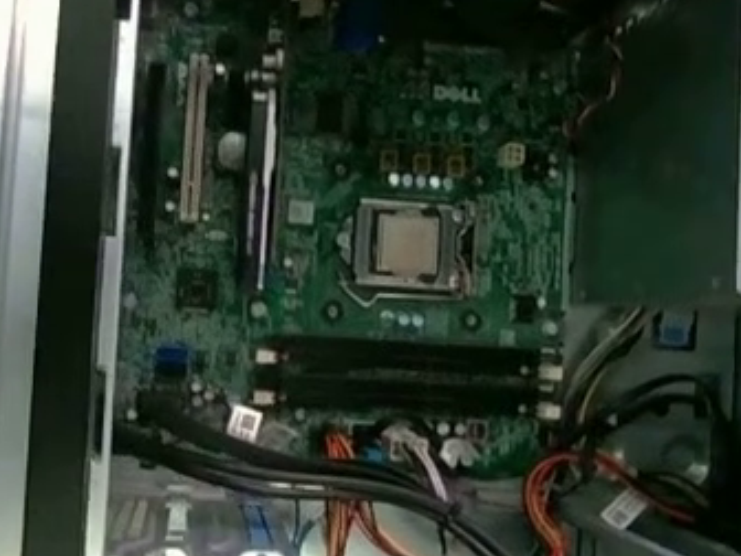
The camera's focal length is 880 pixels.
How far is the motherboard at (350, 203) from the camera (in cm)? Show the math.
Physical size ~ 20.2 cm
Edge pixels: (331, 419), (365, 39)
Apparent size = sqrt((365 - 331)**2 + (419 - 39)**2) = 382 px
Depth = focal length * physical size / apparent size = 880 * 20.2 / 382 = 46.5 cm
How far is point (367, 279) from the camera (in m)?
0.456
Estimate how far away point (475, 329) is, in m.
0.465
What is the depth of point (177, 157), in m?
0.450
